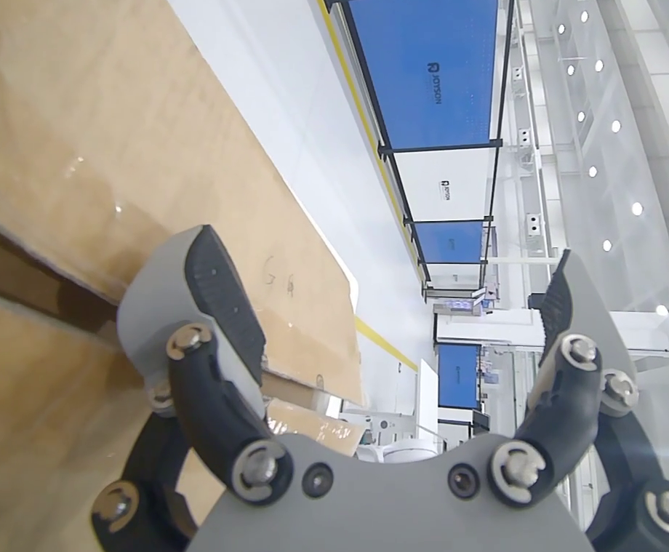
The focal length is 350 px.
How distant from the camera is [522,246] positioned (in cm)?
630.0

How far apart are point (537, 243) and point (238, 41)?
21.683 ft

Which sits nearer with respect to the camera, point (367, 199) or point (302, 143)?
point (302, 143)

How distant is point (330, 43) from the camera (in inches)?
80.24

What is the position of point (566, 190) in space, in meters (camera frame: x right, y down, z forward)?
(4.745, -1.722, 6.357)

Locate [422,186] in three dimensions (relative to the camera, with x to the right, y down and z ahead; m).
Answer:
(0.938, -0.954, 3.554)

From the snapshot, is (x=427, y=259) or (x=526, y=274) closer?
(x=427, y=259)

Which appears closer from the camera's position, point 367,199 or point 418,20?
point 418,20

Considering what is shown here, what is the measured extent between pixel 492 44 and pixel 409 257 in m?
2.83

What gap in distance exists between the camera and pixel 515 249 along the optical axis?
250.76 inches

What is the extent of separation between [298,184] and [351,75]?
1.15m

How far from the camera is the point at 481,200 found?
3599 millimetres

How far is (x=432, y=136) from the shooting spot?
2.88 m

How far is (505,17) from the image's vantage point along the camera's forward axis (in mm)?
1999

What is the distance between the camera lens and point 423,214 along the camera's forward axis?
4.09 meters

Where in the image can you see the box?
(62, 107)

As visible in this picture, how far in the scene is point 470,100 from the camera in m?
2.44

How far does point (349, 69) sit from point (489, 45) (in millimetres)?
978
